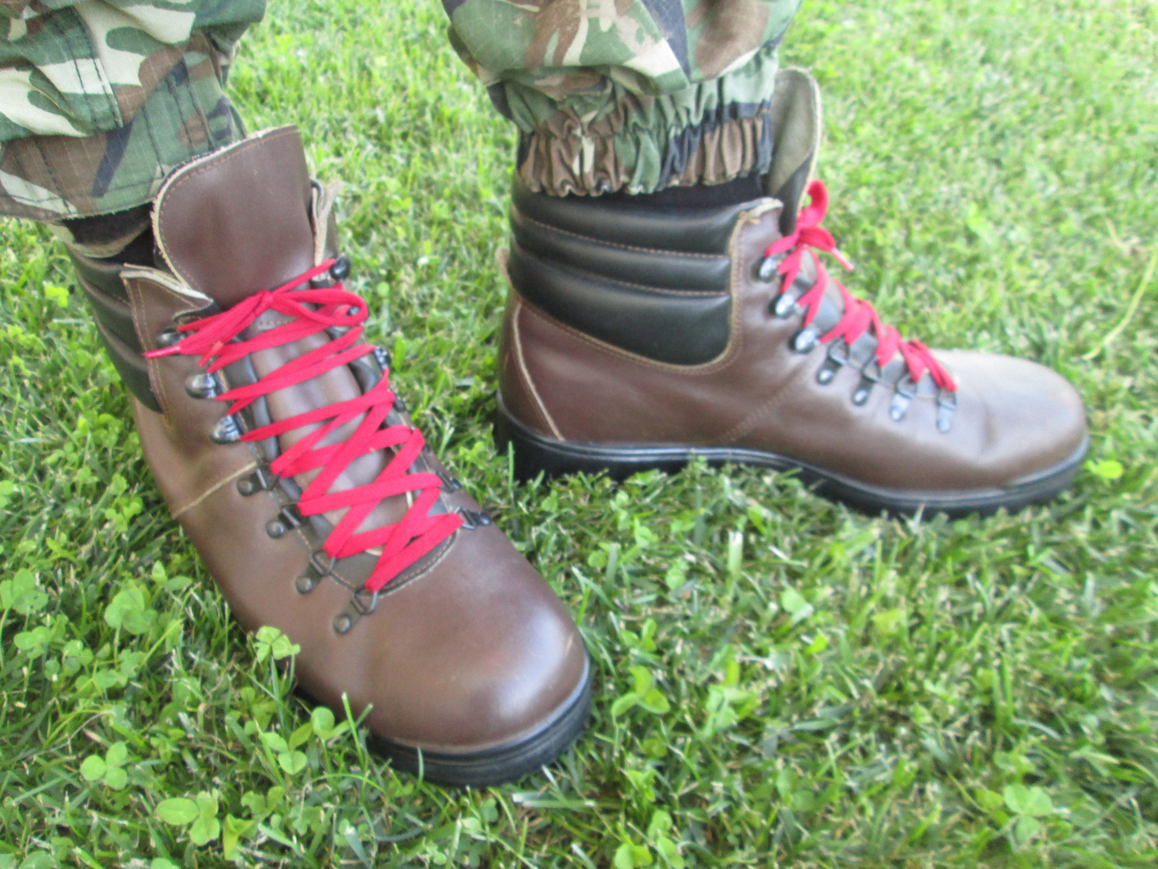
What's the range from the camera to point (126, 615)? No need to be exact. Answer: 39 cm
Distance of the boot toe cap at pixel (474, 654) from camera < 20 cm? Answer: nope
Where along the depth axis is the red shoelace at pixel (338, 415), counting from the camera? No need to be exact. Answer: 39 cm
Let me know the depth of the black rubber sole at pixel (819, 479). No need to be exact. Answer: 50 cm
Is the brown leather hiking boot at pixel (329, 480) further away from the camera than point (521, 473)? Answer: nope
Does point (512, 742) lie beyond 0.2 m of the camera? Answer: yep
